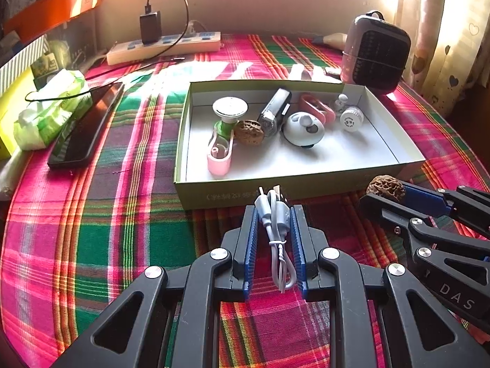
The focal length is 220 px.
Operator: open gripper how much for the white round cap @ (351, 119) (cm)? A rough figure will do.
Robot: 3 centimeters
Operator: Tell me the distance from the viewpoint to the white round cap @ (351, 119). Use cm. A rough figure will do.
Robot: 24 centimeters
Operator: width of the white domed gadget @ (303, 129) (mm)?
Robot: 43 millimeters
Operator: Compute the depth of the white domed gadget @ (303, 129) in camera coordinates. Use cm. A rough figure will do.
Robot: 22 centimeters
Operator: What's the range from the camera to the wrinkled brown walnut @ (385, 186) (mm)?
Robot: 138 millimeters
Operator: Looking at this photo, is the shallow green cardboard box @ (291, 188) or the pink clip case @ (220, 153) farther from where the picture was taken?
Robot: The pink clip case
